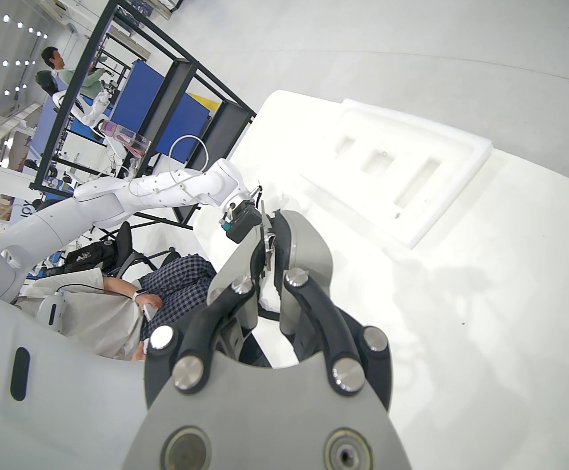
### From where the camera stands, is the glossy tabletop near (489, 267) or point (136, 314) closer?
glossy tabletop near (489, 267)

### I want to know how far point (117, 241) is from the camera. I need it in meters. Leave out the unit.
1.907

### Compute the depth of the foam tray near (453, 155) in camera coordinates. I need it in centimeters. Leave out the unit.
33.0

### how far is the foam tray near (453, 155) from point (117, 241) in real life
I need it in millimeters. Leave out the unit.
2370

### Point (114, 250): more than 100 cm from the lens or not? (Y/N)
Y

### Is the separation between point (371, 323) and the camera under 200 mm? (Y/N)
N

